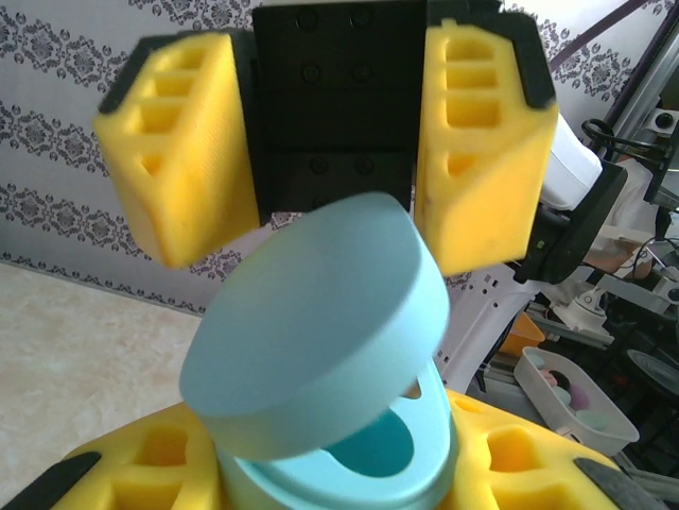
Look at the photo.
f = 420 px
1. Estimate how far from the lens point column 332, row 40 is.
0.126 m
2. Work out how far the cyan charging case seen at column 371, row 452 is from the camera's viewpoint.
0.069 m
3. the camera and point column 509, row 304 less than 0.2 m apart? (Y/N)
N
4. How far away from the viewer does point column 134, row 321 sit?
0.668 m
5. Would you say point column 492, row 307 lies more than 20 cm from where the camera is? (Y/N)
Y
